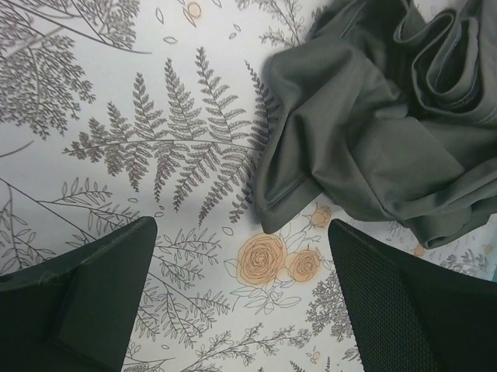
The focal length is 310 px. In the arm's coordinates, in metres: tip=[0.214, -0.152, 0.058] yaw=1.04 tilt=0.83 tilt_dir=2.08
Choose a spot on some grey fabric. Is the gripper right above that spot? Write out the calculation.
Grey fabric: pixel (385, 128)
Spot straight below the gripper: (206, 206)
Gap right in the image: about 0.093 m
Gap up in the image: about 0.047 m
Image right, in the arm's axes = (cos(yaw), sin(yaw)) = (cos(1.04), sin(1.04)) = (0.506, 0.862)
Image up, in the arm's axes = (-sin(yaw), cos(yaw)) = (-0.862, 0.506)
Move = gap right * image right + gap up * image up = 0.093 * (0.506, 0.862) + 0.047 * (-0.862, 0.506) = (0.007, 0.104) m
New position = tip + move = (0.214, -0.152) + (0.007, 0.104) = (0.221, -0.048) m
Length of the move = sqrt(0.007^2 + 0.104^2) = 0.104 m
Lined up (within 0.02 m)? 0.104 >= 0.02, so no
